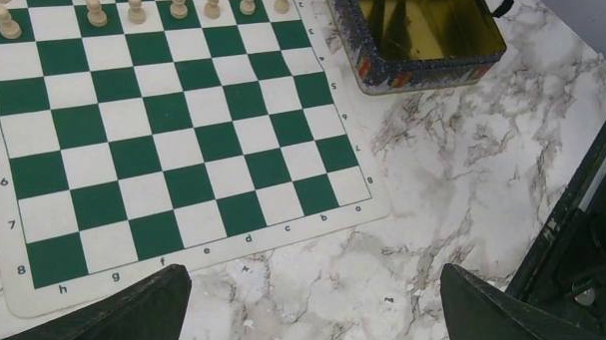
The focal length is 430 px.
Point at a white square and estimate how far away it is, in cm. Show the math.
Location: (49, 221)
Edges: (43, 196), (52, 238)
Apparent span = sqrt((52 - 43)^2 + (238 - 196)^2) = 43 px
Real span: about 3.6 cm
Depth = focal length * real span / apparent span = 430 * 3.6 / 43 = 36.0 cm
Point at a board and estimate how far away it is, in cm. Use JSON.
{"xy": [173, 152], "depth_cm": 38.9}
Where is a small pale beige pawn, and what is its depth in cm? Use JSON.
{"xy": [282, 4], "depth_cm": 47.0}
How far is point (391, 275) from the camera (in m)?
0.417
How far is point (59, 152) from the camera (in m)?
0.360
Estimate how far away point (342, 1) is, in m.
0.466
